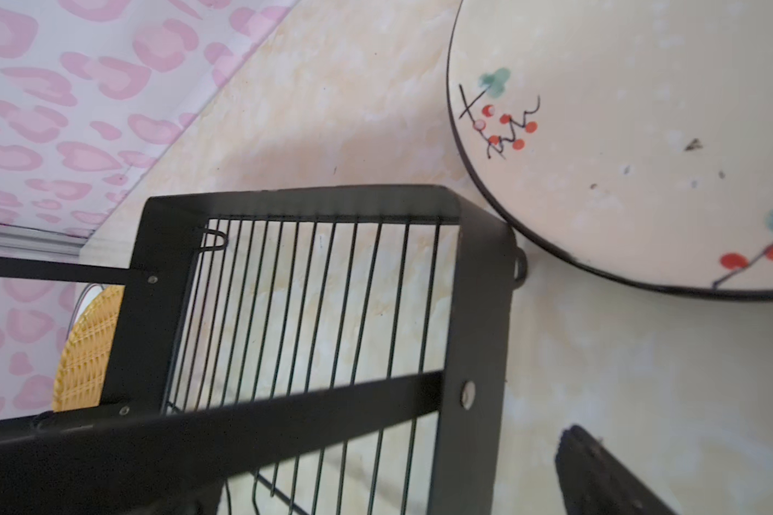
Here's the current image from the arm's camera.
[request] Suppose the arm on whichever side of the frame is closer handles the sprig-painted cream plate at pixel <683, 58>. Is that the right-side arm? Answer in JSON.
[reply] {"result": "yes"}
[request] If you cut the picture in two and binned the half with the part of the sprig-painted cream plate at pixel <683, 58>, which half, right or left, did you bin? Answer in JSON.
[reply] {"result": "right"}
